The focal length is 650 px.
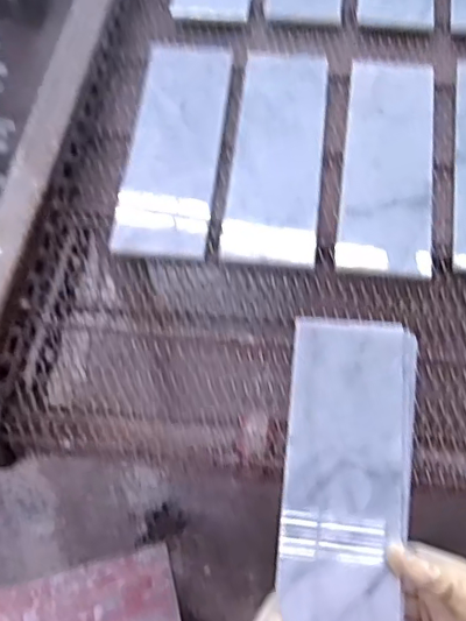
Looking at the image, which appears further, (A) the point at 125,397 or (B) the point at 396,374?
(A) the point at 125,397

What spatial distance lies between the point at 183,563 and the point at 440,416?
849 millimetres

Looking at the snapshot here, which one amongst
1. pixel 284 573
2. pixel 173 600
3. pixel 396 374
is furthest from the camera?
pixel 173 600

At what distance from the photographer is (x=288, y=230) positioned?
2.441 feet

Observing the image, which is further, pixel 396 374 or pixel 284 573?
pixel 396 374

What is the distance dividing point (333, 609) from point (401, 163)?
0.51 m

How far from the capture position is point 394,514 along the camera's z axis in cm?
55.2

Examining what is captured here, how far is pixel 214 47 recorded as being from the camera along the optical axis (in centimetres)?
89.8

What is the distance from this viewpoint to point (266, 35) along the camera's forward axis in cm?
92.0

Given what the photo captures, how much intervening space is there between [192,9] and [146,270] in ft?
1.45

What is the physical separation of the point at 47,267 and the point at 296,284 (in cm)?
28.2

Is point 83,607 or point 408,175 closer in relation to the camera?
point 408,175

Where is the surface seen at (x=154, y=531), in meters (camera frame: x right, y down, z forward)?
(-0.164, 0.468, 1.364)

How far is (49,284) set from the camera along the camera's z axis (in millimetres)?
742

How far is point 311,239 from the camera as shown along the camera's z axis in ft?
2.41

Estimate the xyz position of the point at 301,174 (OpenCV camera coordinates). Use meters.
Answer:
(0.083, -0.162, 0.778)

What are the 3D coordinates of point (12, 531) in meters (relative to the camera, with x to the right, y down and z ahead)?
(-0.464, 0.471, 1.392)

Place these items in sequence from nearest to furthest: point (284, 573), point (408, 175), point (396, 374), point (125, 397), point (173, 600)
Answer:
point (284, 573)
point (396, 374)
point (125, 397)
point (408, 175)
point (173, 600)

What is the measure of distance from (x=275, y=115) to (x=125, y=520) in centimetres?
93.2

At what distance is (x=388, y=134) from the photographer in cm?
79.4

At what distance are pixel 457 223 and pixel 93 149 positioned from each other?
451 millimetres

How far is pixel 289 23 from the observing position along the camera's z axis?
933 mm

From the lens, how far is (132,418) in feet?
2.19
